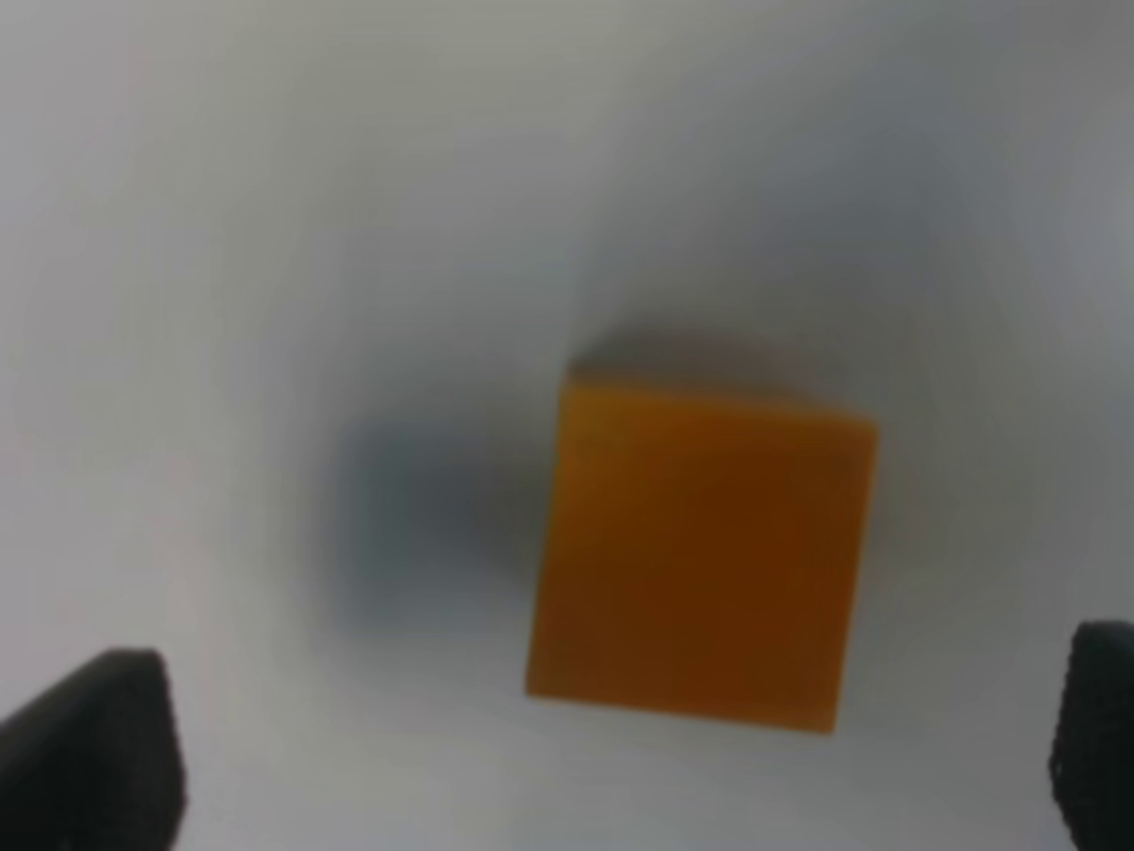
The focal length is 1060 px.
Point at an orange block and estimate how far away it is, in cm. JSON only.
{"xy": [699, 548], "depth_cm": 13.7}
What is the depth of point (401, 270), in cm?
17.4
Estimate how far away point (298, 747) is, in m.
0.18
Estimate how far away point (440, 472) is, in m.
0.18
